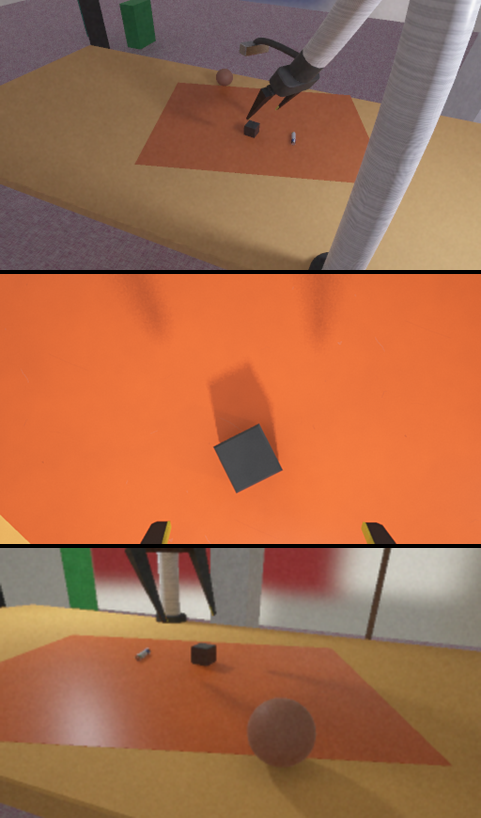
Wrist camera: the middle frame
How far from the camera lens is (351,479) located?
205 millimetres

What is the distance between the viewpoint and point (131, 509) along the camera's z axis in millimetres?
212

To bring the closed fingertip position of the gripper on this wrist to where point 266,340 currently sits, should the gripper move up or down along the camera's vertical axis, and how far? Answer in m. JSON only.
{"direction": "up", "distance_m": 0.100}

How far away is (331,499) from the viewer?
0.205 metres

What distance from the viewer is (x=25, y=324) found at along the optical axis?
0.731ft

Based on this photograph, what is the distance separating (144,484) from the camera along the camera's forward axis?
21.2 cm

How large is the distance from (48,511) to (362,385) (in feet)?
0.777

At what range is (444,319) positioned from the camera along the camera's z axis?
0.206m

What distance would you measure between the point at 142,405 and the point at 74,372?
5.6 cm

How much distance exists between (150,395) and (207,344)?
0.054 m

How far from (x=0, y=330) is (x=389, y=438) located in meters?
0.287

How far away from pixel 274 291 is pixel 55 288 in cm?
15.9

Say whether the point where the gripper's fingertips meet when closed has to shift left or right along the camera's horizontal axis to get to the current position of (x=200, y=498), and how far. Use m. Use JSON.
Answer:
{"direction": "left", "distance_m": 0.039}

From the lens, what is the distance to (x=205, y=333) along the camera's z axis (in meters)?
0.215

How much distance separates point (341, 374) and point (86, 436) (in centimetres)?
18.4

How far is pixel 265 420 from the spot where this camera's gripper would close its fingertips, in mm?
86

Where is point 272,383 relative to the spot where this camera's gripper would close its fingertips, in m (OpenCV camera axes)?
(0.011, -0.070, 0.075)

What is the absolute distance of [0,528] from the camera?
0.712ft

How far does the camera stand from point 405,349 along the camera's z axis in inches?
8.13

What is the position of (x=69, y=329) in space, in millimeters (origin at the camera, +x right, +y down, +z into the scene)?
(-124, -58, 221)

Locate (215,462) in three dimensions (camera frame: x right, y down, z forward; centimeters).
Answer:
(-1.7, 3.7, 21.0)

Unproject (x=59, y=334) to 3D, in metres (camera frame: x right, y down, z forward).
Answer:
(-0.132, -0.054, 0.221)
